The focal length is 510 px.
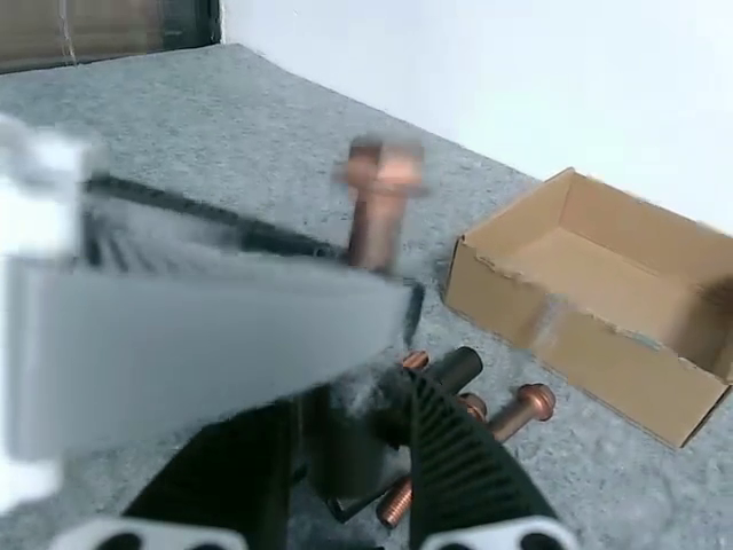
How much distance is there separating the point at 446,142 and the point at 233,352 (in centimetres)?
49.6

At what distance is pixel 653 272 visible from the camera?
375 mm

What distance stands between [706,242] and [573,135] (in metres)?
0.16

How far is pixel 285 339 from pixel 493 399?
214 mm

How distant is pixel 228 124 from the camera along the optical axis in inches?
19.96

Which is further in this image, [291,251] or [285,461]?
[291,251]

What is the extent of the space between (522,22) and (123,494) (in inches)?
17.69

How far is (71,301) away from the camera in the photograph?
56mm

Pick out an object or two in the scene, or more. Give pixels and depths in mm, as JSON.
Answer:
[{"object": "dark sleeve", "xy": [344, 442], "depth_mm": 112}, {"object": "bolt", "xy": [384, 201], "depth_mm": 111}]

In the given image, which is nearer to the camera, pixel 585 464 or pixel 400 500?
pixel 400 500

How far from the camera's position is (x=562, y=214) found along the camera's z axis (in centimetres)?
41.0

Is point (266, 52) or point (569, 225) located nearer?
point (569, 225)

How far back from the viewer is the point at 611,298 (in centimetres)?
35.1

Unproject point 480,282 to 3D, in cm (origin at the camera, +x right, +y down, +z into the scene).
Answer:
(5.8, 0.4, 29.9)

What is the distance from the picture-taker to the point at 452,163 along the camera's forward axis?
1.638ft

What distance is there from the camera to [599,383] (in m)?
0.27

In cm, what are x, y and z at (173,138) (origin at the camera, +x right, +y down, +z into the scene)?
(-18.7, -12.4, 47.0)

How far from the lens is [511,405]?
0.26 m
